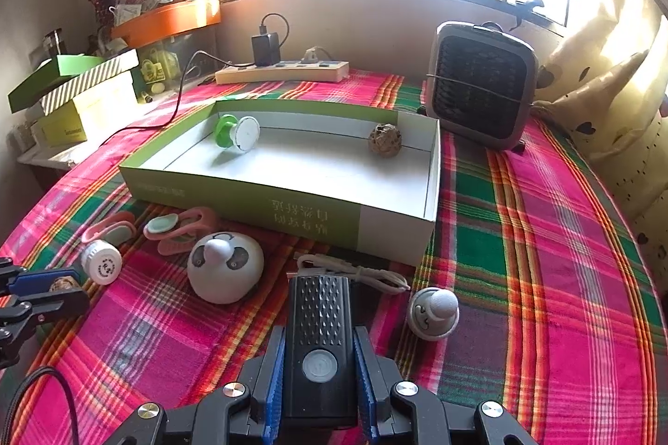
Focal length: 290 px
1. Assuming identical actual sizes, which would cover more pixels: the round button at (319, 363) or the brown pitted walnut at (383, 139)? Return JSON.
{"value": "the round button"}
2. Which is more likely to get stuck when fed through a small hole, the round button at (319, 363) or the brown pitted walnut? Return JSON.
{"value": "the brown pitted walnut"}
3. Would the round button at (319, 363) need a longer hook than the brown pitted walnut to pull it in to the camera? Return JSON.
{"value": "no"}
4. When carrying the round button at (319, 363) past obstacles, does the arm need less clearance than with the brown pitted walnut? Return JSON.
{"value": "yes"}
